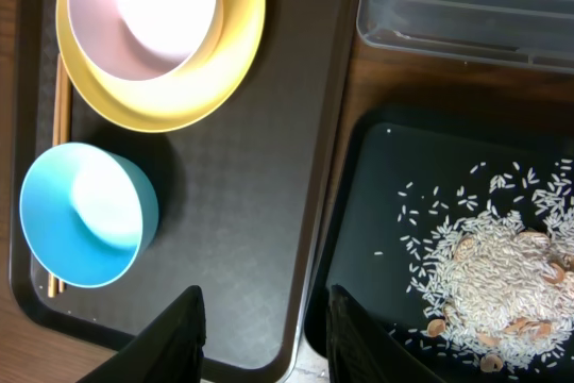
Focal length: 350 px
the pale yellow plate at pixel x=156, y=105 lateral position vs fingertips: left: 9.2 cm
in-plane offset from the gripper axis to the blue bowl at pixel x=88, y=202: left: 16.6 cm, down: 7.6 cm
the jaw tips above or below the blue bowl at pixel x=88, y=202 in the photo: below
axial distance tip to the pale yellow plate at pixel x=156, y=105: 22.8 cm
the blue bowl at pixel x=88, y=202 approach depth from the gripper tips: 22.0 cm
